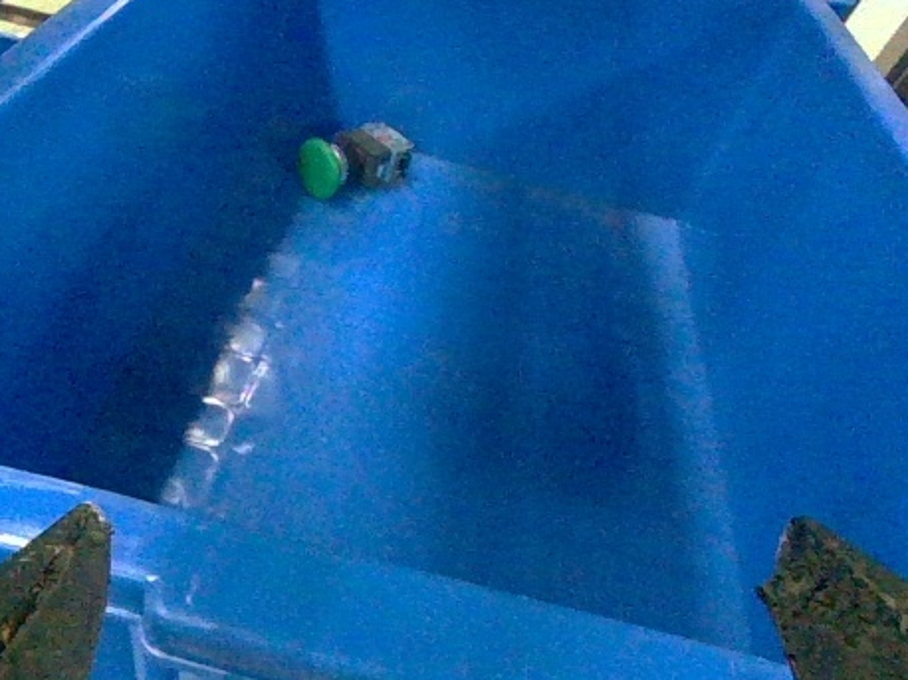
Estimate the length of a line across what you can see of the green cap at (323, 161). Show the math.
Real span ≈ 3.9 cm
Edges: (323, 139), (323, 199)
Apparent span = 199 − 139 = 60 px
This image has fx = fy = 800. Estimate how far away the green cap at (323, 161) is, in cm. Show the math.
Depth = focal length × real span / apparent span = 800 × 3.9 / 60 = 52.0 cm
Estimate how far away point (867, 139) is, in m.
0.368
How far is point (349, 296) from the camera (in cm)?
46.8
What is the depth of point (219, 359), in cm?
41.3
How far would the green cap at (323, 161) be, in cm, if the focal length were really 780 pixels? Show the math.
Depth = focal length × real span / apparent span = 780 × 3.9 / 60 = 50.7 cm
